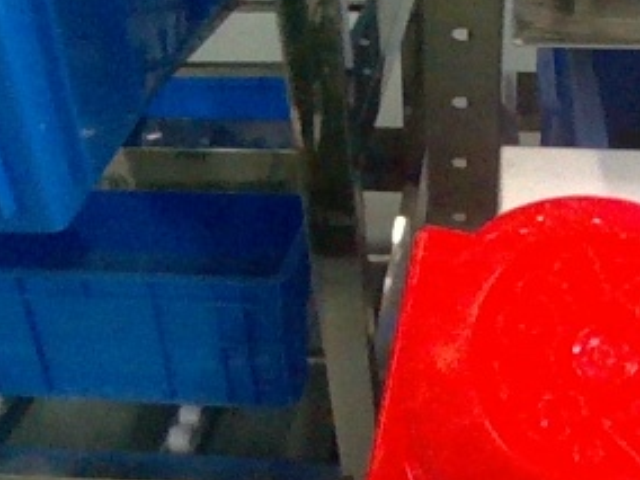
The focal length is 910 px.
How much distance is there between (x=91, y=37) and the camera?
537 mm

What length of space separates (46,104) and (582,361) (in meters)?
0.461

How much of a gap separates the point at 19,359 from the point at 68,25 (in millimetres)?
583

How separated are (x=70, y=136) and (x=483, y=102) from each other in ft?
0.900

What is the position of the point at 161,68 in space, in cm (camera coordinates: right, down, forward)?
(-11.6, -12.7, 70.0)

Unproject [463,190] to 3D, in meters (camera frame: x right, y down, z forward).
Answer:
(0.108, -0.037, 0.668)

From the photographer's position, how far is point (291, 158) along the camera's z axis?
645 millimetres

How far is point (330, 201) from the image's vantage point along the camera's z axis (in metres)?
0.661

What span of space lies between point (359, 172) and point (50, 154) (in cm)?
23.5

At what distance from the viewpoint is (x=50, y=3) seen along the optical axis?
47.2 cm

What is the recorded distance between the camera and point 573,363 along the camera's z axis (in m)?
0.064

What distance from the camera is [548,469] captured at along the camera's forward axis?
0.200 ft

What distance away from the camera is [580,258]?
0.229 feet

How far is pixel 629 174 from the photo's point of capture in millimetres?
458

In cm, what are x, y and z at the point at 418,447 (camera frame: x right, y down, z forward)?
(0.8, 1.7, 7.1)

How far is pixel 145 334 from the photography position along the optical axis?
0.949m
